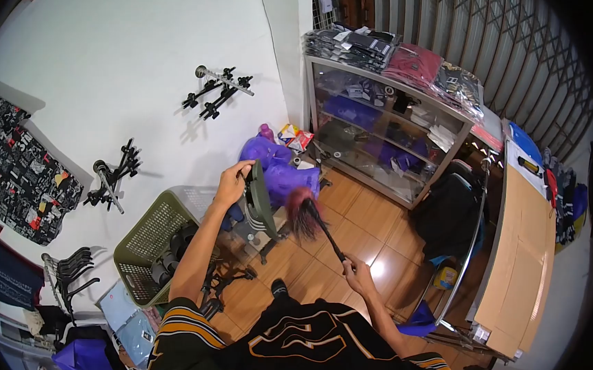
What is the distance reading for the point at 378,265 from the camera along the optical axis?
1421mm

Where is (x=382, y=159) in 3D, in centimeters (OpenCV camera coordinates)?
(58.7, -17.8, 135.9)

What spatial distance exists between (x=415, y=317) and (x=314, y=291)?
0.841 meters

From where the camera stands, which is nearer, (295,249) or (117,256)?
(117,256)

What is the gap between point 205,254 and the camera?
1.420 ft

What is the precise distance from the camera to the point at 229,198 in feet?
1.686

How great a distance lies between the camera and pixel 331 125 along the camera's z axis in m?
1.807

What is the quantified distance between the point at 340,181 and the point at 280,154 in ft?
2.299

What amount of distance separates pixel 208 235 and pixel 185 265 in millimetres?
91

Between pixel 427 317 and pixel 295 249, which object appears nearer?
pixel 427 317

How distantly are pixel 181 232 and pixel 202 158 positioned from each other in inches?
17.80

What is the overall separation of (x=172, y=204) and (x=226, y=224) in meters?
0.390

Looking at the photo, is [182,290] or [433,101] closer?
[182,290]

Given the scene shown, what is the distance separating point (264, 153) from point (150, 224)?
0.802m

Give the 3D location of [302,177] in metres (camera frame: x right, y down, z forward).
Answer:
(0.033, -0.045, 1.192)

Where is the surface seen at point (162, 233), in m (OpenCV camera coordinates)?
(-0.829, 0.302, 1.095)

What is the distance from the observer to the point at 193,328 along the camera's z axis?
255mm

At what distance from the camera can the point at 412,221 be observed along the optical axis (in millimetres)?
1497

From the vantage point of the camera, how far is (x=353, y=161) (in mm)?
1798

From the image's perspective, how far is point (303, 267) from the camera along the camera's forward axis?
150.4 cm

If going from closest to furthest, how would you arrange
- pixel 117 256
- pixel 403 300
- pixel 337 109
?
pixel 117 256, pixel 403 300, pixel 337 109

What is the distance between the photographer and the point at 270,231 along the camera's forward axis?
63.6 centimetres

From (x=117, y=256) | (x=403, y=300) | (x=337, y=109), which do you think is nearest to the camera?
(x=117, y=256)
